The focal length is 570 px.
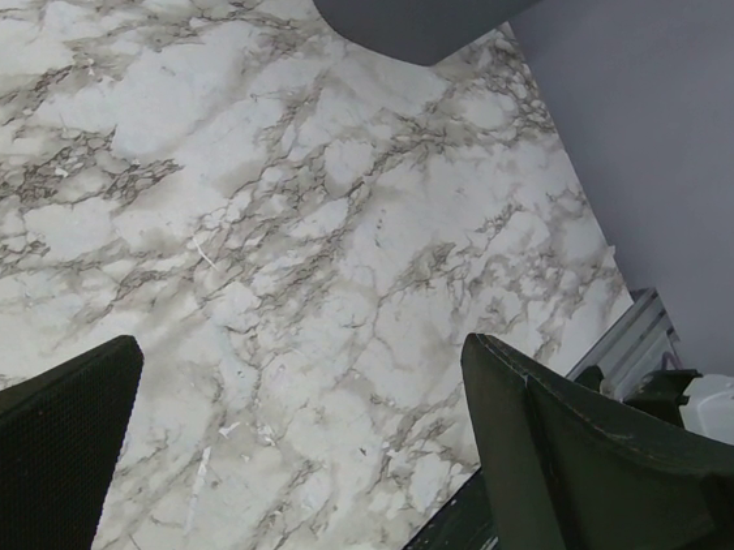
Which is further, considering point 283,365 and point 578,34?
point 578,34

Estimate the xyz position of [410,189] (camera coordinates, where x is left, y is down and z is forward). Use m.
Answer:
(-0.044, -0.090, 0.600)

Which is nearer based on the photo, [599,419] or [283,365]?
[599,419]

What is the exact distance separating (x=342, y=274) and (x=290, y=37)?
0.779 ft

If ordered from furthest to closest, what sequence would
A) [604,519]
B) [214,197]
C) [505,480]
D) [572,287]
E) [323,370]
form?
[572,287]
[323,370]
[214,197]
[505,480]
[604,519]

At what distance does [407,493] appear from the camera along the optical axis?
1.683 feet

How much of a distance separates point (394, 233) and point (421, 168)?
92 mm

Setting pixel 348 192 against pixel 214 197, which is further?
pixel 348 192

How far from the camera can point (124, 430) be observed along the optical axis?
135 mm

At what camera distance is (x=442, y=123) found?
658mm

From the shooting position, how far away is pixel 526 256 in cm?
70.0

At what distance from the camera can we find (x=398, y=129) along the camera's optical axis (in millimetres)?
610

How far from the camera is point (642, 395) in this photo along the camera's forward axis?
0.605 m

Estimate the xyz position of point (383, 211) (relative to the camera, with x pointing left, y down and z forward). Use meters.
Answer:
(-0.016, -0.063, 0.570)

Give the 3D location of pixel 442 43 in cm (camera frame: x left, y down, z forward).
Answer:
(-8.0, -24.7, 60.9)

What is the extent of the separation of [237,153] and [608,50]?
1.811 feet

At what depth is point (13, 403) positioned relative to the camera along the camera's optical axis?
0.092 meters

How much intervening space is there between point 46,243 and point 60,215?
22 millimetres

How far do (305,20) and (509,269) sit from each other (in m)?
0.355

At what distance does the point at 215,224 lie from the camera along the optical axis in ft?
1.484

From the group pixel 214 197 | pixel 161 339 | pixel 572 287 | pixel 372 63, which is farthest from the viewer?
pixel 572 287

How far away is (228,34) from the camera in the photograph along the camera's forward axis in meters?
0.500

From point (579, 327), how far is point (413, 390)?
30.0cm
